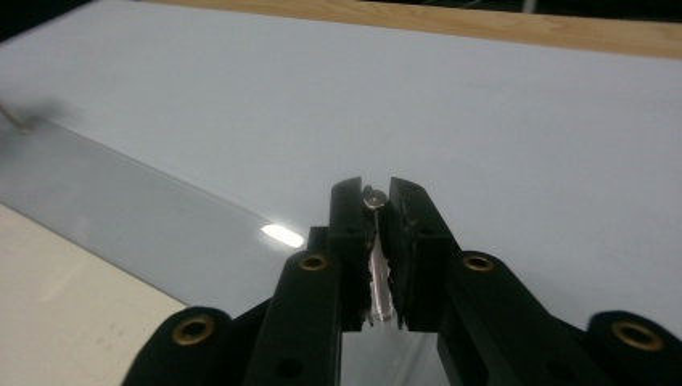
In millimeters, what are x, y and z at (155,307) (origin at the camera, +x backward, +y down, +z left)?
(-155, 51, 82)

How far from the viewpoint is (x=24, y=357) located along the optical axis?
0.148 metres

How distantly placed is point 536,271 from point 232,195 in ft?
0.499

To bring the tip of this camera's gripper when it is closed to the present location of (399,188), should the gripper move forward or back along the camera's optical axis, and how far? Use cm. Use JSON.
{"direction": "back", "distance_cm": 1.9}

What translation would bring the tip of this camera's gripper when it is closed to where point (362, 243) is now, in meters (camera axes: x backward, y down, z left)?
(0.035, 0.005, 0.004)

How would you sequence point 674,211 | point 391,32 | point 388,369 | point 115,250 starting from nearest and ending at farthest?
1. point 388,369
2. point 674,211
3. point 115,250
4. point 391,32

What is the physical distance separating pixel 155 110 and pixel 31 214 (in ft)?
0.352

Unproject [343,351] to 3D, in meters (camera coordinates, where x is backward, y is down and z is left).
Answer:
(-0.130, 0.059, -0.001)

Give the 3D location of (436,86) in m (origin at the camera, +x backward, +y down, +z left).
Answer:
(-0.235, -0.072, -0.065)

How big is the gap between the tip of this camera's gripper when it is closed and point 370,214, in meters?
0.020

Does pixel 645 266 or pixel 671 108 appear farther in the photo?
pixel 671 108

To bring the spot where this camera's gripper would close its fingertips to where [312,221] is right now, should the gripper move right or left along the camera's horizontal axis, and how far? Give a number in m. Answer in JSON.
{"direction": "left", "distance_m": 0.022}

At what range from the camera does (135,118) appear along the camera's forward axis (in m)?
0.267

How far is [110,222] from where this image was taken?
0.639 ft

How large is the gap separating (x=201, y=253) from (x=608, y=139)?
21.5 centimetres

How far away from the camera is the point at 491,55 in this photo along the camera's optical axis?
0.249 metres

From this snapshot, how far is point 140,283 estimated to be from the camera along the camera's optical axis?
0.164 metres

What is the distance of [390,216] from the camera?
9.5cm

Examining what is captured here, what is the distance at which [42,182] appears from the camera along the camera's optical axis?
23.0 cm

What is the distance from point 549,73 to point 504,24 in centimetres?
11.5

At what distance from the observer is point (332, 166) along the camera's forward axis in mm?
198

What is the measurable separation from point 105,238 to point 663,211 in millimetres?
268

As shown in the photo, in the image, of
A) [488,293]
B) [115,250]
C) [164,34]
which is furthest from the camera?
[164,34]

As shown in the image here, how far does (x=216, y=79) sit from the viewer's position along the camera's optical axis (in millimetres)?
288

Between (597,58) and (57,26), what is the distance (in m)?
0.595

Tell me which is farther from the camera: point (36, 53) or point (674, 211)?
point (36, 53)

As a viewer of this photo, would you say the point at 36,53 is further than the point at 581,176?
Yes
